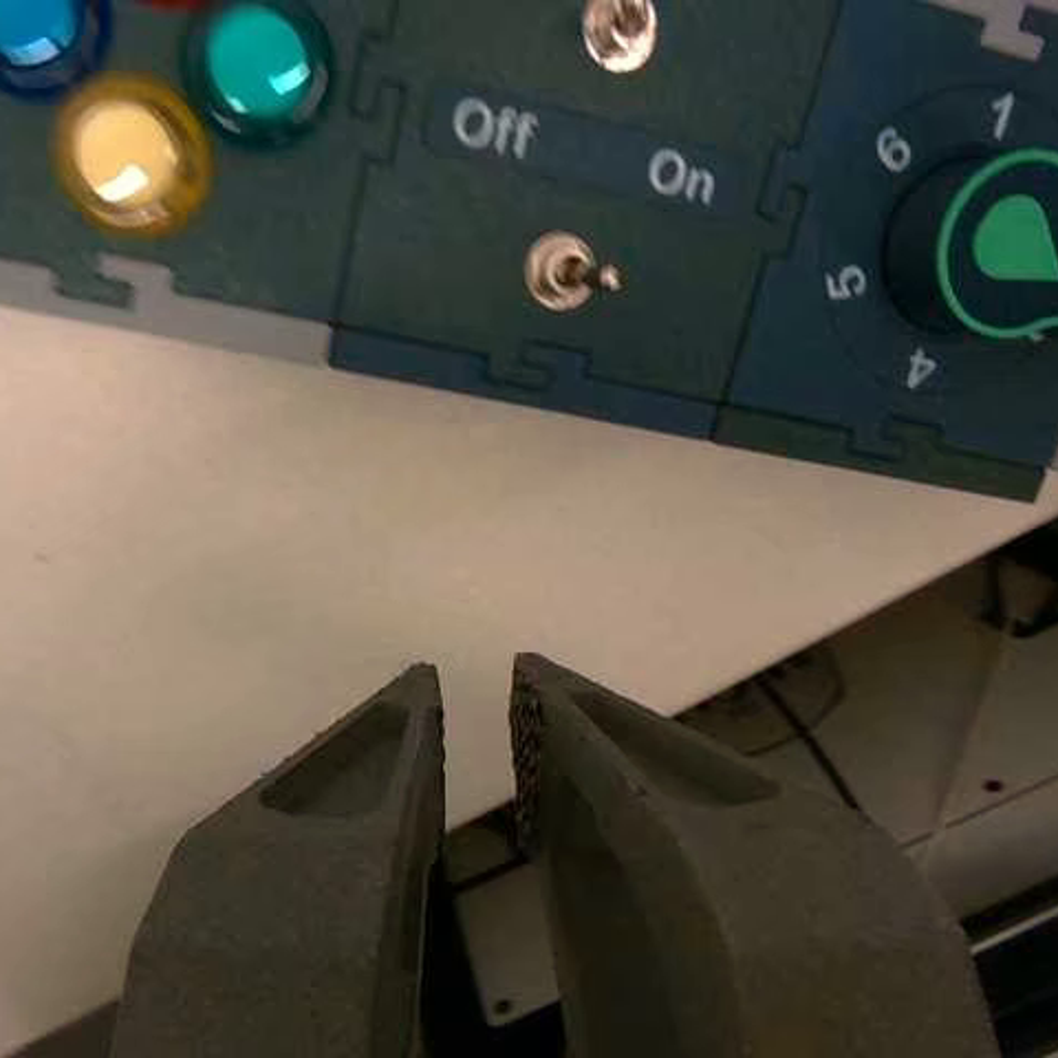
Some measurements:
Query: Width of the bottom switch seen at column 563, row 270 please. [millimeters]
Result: about 19 millimeters
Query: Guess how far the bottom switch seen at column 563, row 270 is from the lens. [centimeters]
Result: about 23.6 centimeters
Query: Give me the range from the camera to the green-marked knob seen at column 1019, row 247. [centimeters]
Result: about 22.5 centimeters
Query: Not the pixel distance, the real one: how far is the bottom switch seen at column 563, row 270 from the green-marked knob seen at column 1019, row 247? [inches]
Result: about 4.2 inches
